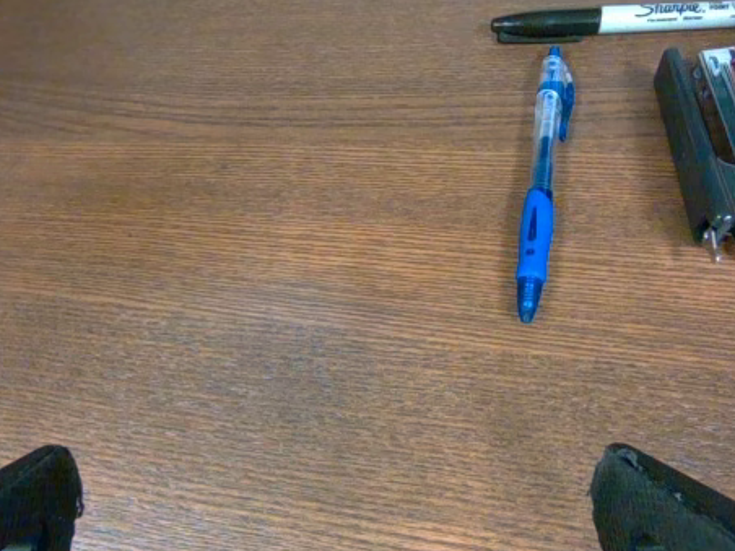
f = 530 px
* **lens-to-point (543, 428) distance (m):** 0.181
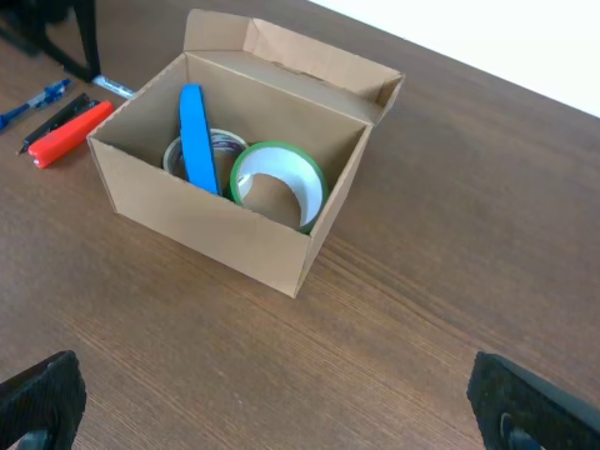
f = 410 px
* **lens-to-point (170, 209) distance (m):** 0.334
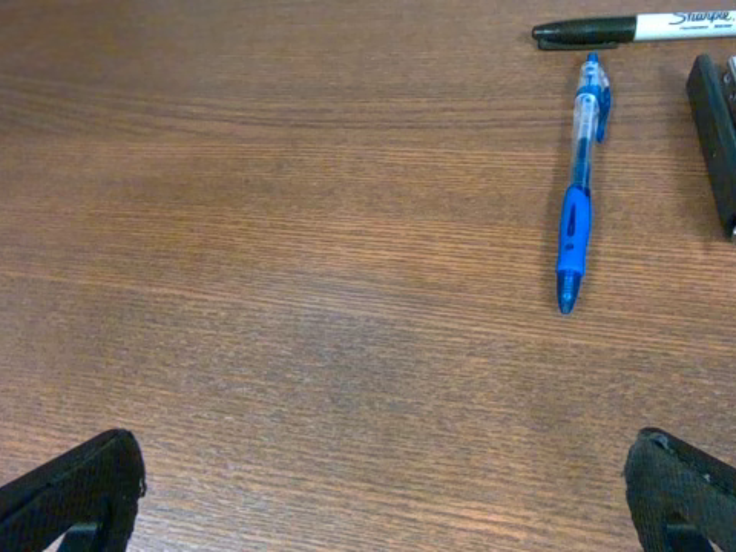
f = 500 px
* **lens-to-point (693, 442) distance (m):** 0.162
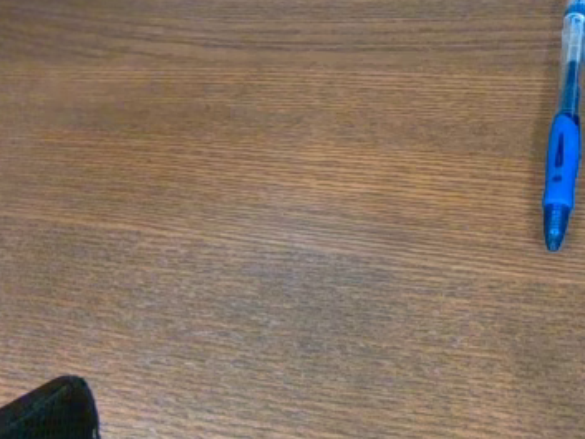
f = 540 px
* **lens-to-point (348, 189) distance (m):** 0.225
